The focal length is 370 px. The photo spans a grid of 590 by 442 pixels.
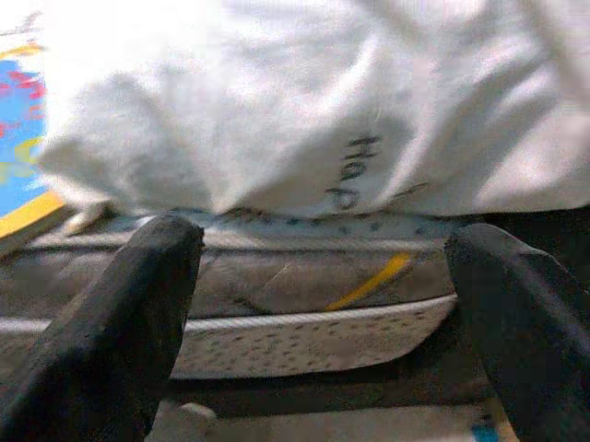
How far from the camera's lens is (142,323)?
0.07m

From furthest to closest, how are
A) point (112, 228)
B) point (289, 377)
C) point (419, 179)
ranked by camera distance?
point (289, 377) → point (112, 228) → point (419, 179)

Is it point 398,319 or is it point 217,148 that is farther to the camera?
point 398,319

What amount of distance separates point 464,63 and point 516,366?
14.3 cm

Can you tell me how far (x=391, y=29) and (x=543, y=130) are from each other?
0.09 metres

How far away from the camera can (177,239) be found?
0.272ft

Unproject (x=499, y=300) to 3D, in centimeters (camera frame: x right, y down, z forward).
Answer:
(4.2, 1.7, 7.8)

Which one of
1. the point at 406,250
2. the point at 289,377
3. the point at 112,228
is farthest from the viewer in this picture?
the point at 289,377

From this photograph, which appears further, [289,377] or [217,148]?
[289,377]

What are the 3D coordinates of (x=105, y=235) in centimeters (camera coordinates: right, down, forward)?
(-11.6, 1.1, 23.0)

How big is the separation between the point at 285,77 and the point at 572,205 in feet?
0.51

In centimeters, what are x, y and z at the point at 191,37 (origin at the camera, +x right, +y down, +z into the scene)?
(-5.1, -8.8, 18.3)

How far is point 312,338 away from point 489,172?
19.3 centimetres

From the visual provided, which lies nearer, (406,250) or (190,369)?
(406,250)

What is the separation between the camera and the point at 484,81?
0.17 metres

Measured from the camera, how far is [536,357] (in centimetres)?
6.7

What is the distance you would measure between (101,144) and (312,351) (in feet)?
0.80

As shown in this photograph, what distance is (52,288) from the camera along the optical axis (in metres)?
0.24

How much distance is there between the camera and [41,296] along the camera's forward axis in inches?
9.66

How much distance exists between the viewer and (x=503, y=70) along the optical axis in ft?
0.55

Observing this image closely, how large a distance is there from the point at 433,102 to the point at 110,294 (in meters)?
0.17

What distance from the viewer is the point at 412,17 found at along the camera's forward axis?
0.17 m

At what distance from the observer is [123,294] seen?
0.06 metres
